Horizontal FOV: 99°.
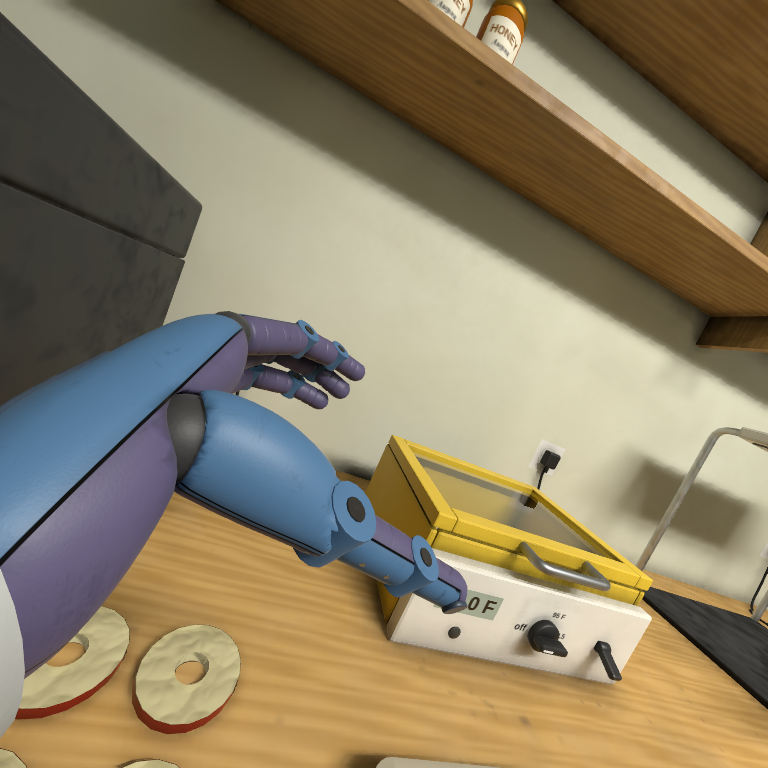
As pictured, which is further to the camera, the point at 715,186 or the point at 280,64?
the point at 715,186

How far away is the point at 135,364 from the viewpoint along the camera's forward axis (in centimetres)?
7.7

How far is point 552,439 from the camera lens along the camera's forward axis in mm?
819

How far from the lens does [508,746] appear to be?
0.302 meters

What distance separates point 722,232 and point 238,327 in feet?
2.676

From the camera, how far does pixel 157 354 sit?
0.083 m

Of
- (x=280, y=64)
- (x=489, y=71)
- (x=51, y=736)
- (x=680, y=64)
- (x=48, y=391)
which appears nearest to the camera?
(x=48, y=391)

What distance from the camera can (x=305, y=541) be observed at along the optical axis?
3.69 inches

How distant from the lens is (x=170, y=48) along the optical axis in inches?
21.04

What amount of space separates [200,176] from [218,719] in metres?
0.730

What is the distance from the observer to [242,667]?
27.2cm

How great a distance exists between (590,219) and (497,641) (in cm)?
75.7

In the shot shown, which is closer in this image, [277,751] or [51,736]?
[51,736]

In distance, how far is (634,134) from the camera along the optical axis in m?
0.706

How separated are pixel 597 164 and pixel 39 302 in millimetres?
745

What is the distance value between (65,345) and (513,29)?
0.703 m

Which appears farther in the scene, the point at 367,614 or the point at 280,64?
the point at 280,64

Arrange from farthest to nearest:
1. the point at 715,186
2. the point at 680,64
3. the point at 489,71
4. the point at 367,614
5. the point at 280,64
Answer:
the point at 715,186, the point at 680,64, the point at 280,64, the point at 489,71, the point at 367,614

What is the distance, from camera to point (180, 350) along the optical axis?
0.088 metres

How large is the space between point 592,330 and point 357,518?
0.865 meters

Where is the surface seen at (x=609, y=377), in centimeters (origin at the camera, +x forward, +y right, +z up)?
(81.5, 56.7, 1.6)

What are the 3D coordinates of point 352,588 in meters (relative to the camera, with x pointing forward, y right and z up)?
(0.407, -0.040, -0.257)

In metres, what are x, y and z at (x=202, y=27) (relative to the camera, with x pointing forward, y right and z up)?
(0.537, -0.300, 0.590)
